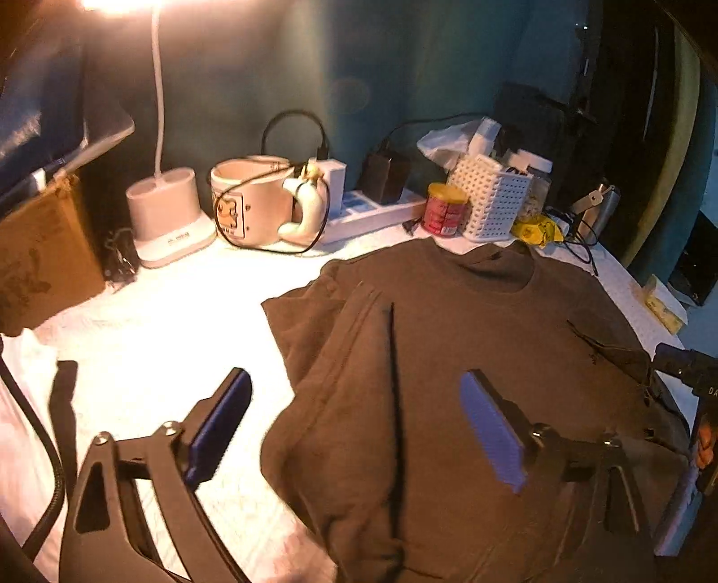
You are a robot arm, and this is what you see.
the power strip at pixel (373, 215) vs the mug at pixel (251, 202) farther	power strip
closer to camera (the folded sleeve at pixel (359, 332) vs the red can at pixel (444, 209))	folded sleeve
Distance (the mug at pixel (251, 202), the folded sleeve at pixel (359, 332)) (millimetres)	168
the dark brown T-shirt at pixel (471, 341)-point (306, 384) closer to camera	point (306, 384)
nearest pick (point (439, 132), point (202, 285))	point (202, 285)
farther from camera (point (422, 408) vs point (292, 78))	point (292, 78)
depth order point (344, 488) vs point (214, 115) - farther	point (214, 115)
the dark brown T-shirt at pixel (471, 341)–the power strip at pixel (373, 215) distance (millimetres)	190
